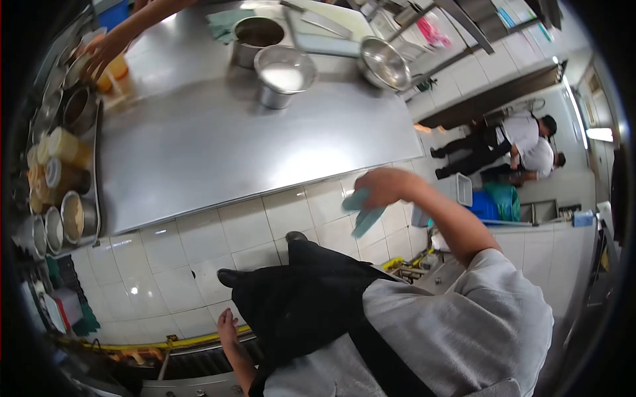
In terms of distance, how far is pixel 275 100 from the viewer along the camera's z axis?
0.510 metres

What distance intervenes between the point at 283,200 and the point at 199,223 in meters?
0.564

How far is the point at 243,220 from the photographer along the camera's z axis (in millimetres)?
1191

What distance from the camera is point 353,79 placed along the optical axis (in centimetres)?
69.3

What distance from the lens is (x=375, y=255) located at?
5.180ft

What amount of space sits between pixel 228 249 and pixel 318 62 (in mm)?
1097

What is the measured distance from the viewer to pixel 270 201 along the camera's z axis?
1.293 metres

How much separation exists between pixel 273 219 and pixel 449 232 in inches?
42.84

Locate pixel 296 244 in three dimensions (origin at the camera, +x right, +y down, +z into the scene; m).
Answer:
(-0.091, 0.228, 0.895)

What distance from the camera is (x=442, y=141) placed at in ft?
7.060

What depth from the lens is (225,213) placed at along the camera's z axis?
3.759 feet

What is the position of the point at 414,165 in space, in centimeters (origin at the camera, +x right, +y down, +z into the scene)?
(98.7, -29.3, 187.5)

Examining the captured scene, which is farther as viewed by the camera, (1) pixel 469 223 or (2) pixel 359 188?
(2) pixel 359 188

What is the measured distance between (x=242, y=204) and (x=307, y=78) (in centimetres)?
93.6

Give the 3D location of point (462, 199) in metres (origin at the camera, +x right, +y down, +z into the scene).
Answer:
(1.348, 0.049, 1.533)

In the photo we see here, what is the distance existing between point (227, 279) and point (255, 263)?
0.803 ft

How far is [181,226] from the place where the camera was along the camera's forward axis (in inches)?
40.24

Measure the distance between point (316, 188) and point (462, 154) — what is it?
173.3 cm

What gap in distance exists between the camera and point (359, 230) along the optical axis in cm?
48.5
